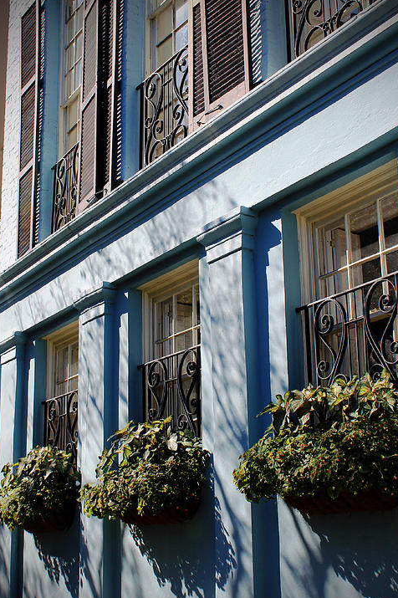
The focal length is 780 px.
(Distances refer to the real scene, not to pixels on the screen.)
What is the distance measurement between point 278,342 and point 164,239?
1926mm

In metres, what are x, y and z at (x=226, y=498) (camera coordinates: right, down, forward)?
(0.21, 1.56, 6.08)

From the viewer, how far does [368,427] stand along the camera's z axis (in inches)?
188

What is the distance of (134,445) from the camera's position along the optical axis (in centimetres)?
693

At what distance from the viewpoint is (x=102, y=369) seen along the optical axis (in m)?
7.97

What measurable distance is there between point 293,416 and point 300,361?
1.66 ft

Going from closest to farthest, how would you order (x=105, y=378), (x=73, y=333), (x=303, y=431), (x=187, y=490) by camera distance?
(x=303, y=431) < (x=187, y=490) < (x=105, y=378) < (x=73, y=333)

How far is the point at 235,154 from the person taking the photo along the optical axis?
6.75m

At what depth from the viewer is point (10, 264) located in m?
10.5

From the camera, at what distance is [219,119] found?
6.74m

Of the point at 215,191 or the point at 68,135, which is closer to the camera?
the point at 215,191

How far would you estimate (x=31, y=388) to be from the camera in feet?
31.9

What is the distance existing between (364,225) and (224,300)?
130 centimetres

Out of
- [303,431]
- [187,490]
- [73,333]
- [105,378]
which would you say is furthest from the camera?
[73,333]

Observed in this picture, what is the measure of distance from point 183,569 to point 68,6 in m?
7.65

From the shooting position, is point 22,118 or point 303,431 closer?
point 303,431

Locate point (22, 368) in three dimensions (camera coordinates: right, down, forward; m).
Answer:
(-2.25, 0.88, 9.95)

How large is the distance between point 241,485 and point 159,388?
217 cm

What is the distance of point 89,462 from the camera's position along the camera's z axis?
7.88 metres

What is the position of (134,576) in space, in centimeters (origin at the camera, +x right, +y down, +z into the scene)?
(-59, 254, 710)

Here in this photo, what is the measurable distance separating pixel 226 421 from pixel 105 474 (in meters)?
1.43

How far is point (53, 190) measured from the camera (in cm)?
1012
